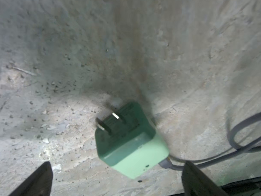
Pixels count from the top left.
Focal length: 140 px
1. Relative to the claw's center line in the wrist camera, how far up or down is the green adapter at (131, 140)?
1.6 cm up.
2. My fingers vs the green adapter at (131, 140): how far apart, left to right?
0.9 cm to the right.
3. How much approach distance remains between the fingertips and the green adapter at (131, 140)?
0.6 cm.
